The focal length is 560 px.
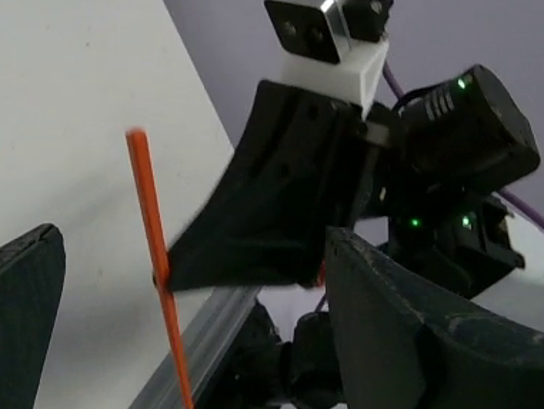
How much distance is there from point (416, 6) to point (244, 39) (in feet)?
0.736

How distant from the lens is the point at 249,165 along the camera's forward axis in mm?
294

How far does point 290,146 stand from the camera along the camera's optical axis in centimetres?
29.2

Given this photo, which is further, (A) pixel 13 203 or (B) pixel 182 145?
(B) pixel 182 145

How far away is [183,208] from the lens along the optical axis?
0.620 metres

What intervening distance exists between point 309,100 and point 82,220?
0.271m

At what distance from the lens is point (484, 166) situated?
33.0 cm

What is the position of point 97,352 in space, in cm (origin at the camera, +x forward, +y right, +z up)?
(45.7, -14.4, -12.2)

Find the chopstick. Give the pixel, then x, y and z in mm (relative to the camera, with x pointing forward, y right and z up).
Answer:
(154,258), at (257, -54, -25)

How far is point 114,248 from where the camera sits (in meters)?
0.506

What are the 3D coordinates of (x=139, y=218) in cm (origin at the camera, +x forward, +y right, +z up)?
(54.8, -13.2, -1.3)

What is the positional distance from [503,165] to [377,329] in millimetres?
258

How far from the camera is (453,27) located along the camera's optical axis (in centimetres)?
69.0

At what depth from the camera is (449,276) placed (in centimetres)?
37.3

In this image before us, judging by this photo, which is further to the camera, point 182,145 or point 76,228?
point 182,145

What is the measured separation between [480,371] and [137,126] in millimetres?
555

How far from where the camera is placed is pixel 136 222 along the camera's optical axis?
0.542m

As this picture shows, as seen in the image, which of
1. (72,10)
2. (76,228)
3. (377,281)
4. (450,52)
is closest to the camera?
(377,281)
